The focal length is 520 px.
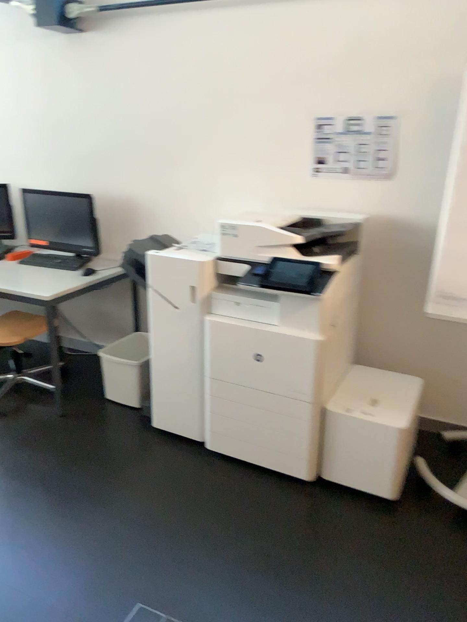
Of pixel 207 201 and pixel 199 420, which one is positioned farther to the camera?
pixel 207 201

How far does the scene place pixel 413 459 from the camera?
2475mm

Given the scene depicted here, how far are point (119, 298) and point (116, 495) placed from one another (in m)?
1.59

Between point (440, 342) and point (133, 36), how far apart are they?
2433 mm

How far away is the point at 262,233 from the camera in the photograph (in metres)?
2.33

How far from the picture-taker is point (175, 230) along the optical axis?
3230 mm

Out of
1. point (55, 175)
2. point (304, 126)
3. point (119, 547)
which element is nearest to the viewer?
point (119, 547)

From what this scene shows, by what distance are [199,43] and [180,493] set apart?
2.35 m

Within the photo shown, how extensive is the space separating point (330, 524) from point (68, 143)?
9.25ft

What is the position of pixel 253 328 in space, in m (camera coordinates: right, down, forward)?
(0.09, 0.11, 2.28)

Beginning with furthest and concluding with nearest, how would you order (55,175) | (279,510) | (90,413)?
(55,175) → (90,413) → (279,510)

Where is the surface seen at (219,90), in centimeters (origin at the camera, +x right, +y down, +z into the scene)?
(-8, -119, 285)

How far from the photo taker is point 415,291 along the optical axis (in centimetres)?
268

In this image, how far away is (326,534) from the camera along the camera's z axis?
213 centimetres

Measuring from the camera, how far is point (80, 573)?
75.6 inches

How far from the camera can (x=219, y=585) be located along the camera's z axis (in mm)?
1882

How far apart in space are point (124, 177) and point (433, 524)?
2593 millimetres

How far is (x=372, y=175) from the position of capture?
2.61 metres

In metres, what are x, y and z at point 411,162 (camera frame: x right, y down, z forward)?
(0.87, -0.69, 2.51)

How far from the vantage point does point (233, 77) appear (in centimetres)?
280

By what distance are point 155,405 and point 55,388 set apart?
596mm

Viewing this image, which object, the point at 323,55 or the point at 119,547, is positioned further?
the point at 323,55

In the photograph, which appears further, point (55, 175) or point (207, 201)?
point (55, 175)
